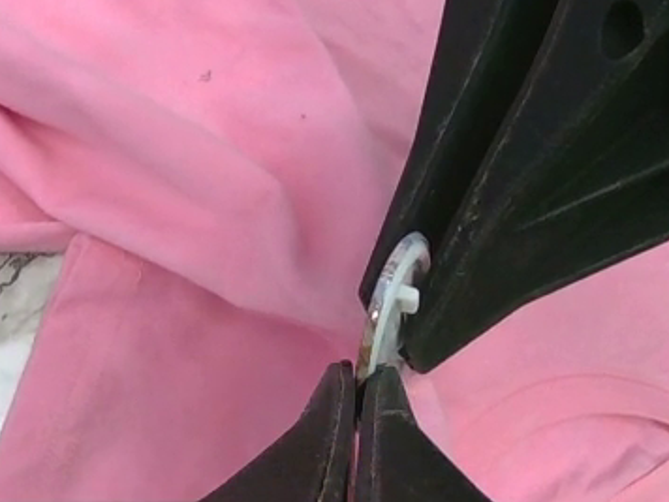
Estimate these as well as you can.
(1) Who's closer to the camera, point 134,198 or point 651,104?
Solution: Should be point 651,104.
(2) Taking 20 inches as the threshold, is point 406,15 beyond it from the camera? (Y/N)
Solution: N
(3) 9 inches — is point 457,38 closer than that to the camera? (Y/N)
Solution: Y
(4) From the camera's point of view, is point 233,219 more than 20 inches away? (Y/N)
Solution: N
